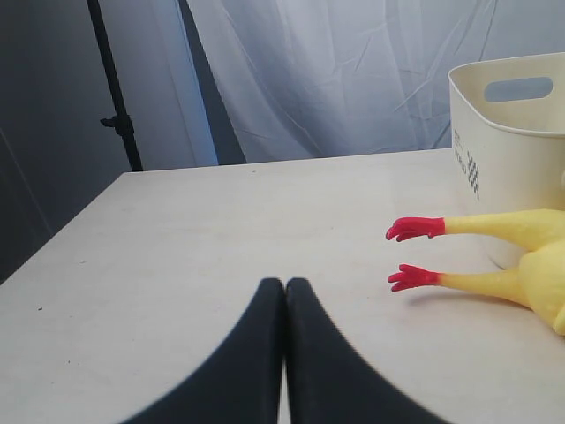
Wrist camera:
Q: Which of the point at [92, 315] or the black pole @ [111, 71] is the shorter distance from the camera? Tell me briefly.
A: Going with the point at [92, 315].
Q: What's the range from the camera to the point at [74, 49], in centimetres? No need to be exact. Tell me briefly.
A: It's about 111 centimetres away.
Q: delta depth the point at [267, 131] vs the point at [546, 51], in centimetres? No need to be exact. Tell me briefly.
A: Roughly 27 centimetres.
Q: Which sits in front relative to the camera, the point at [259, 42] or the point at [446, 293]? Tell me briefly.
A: The point at [446, 293].
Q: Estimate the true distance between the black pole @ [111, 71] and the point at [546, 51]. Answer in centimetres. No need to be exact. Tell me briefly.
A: Looks like 74 centimetres.
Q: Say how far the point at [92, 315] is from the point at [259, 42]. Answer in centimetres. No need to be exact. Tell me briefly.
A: Best guess: 60 centimetres.
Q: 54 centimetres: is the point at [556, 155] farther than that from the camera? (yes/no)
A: no
